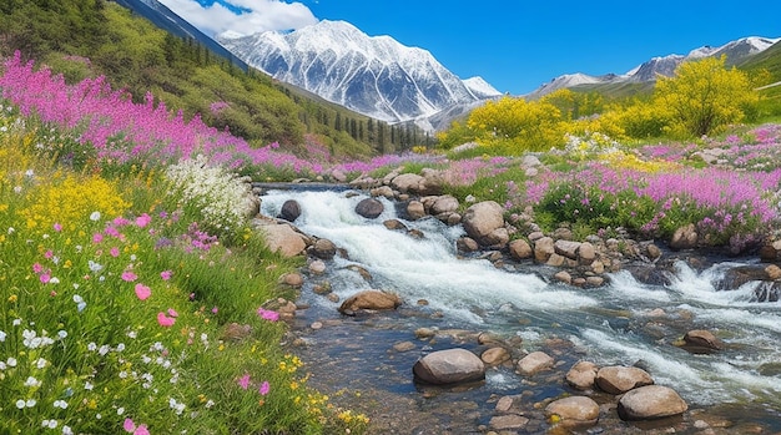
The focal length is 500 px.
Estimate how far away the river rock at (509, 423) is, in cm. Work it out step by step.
Edge pixels: (489, 422), (528, 422)
Real span ≈ 35.3 cm
Apparent span = 528 − 489 = 39 px
Distance = focal length × real span ÷ apparent span = 500 × 35.3 ÷ 39 = 452.6 cm
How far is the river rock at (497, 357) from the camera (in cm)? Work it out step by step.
Edge pixels: (481, 360), (508, 351)
Real span ≈ 32.9 cm
Apparent span = √((508 − 481)² + (360 − 351)²) = 28 px
Distance = focal length × real span ÷ apparent span = 500 × 32.9 ÷ 28 = 587.5 cm
